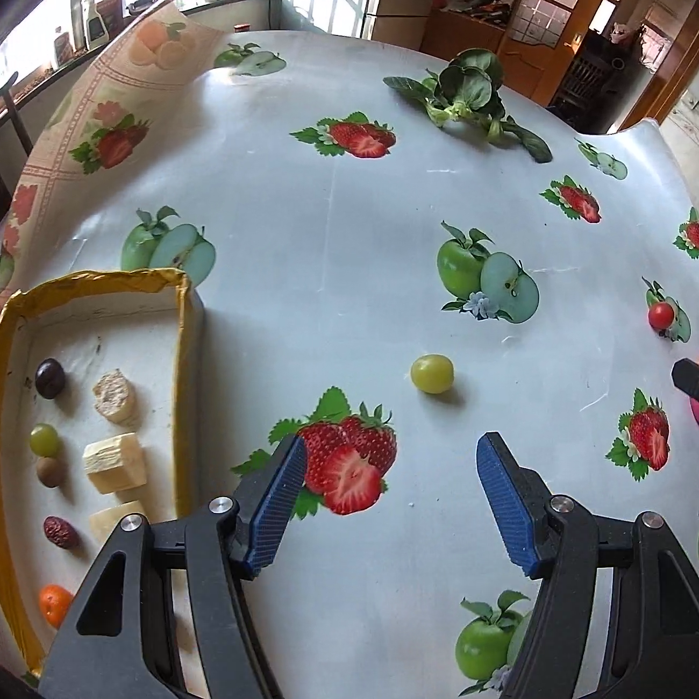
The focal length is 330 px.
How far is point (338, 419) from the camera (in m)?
0.19
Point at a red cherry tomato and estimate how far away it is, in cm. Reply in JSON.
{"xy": [662, 315], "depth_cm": 25.4}
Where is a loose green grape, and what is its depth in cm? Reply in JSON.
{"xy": [432, 372], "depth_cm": 19.4}
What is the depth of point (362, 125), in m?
0.26
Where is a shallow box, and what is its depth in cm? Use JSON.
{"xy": [182, 377], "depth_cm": 14.7}
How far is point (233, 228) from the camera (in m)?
0.21
